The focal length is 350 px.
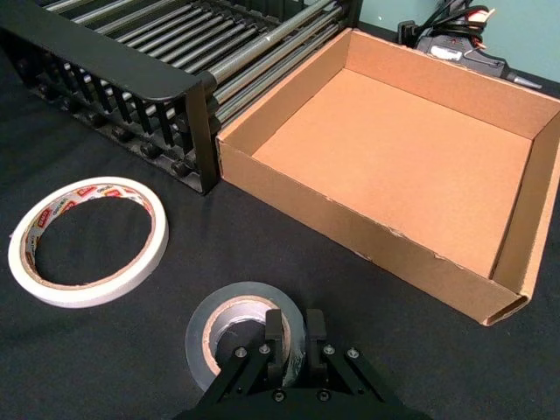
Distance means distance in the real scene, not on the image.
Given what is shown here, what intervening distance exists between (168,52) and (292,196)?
0.24 metres

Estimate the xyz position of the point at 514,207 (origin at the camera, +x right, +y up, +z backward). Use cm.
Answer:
(17.1, 0.5, -25.2)

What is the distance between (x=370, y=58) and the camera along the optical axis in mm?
335

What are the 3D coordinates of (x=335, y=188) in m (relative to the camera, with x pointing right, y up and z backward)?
(0.040, 0.020, -0.256)

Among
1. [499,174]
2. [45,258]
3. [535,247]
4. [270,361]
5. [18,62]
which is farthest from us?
[18,62]

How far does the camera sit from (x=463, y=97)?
1.013ft

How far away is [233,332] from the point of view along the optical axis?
0.611 ft

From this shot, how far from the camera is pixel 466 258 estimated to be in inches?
8.83

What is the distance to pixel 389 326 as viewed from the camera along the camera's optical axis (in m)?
0.20

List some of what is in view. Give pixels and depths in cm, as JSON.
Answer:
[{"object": "small dull-silver tape roll", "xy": [229, 331], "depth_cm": 18.6}]

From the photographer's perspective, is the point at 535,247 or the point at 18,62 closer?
the point at 535,247

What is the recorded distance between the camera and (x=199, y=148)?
0.21 m

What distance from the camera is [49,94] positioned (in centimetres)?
30.3

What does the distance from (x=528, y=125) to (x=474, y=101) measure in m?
0.05

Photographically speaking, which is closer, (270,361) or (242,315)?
(270,361)

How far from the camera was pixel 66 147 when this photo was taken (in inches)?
10.85

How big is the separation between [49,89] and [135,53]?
6.29 inches

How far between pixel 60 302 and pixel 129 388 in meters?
0.06
